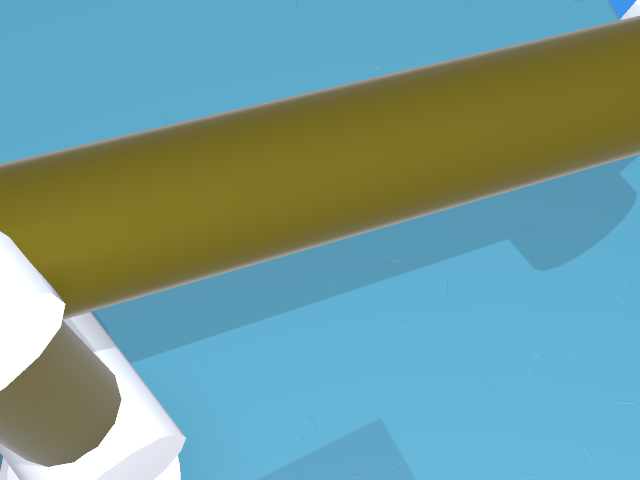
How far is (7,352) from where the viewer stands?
0.460 m

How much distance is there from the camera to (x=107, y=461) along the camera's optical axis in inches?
24.74

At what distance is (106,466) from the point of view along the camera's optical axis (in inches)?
24.71

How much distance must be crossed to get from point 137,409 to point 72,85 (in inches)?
10.87

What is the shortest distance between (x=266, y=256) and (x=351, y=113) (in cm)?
5.2

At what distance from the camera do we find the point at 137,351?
2.665 ft

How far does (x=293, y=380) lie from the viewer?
811 millimetres

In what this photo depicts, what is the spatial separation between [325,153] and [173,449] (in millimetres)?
209

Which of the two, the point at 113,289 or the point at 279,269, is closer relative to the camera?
the point at 113,289

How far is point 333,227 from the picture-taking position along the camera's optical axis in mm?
513

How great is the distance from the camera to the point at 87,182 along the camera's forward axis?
1.534 feet

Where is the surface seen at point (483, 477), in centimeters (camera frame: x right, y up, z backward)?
(8.0, -11.6, -79.7)

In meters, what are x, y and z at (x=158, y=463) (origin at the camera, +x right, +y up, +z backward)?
(-0.066, -0.092, -0.669)

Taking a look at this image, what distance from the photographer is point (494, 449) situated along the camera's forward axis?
803 mm

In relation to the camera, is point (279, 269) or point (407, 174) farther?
point (279, 269)

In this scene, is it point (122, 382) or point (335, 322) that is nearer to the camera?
point (122, 382)

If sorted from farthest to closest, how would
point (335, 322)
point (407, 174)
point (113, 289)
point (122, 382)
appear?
point (335, 322) → point (122, 382) → point (407, 174) → point (113, 289)

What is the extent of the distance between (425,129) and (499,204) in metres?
0.340

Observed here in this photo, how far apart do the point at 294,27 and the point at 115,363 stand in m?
0.294

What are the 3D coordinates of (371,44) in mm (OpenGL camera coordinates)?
(28, 106, -888)

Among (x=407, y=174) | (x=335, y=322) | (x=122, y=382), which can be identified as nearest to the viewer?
(x=407, y=174)

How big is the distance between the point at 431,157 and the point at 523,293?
32.7cm

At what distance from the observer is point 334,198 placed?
505 mm
